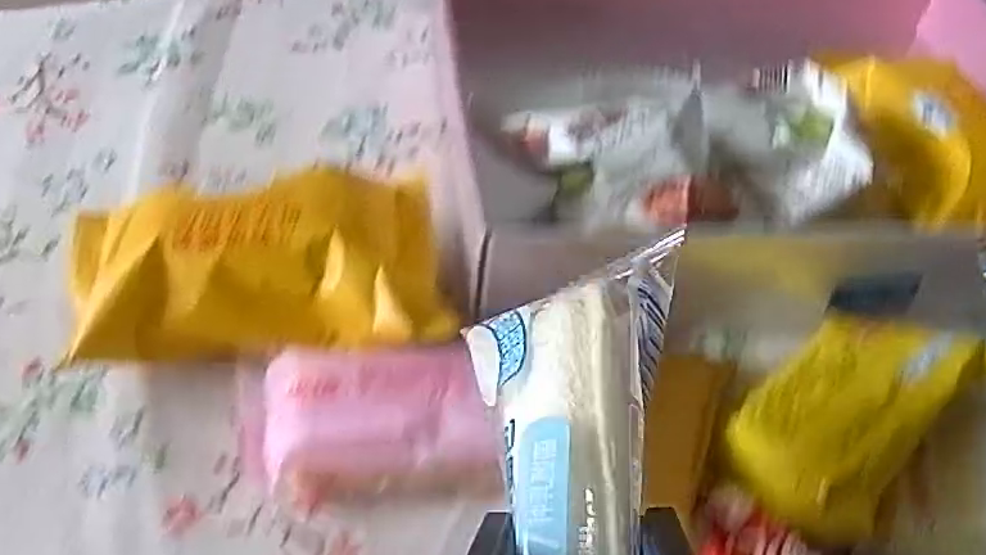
Using the yellow packet at pixel 326,257 as the baseline, is the pink box at pixel 555,3 closer to the camera or farther from it?
Farther
Which way across the photo must the pink box at pixel 555,3 be dragged so that it reaches the yellow packet at pixel 326,257? Answer right or left.
Left
is the yellow packet at pixel 326,257 narrow enough for a gripper opening of 2 cm?
No
which way does the pink box at pixel 555,3 move in the image to get to the yellow packet at pixel 326,257, up or down?
Down
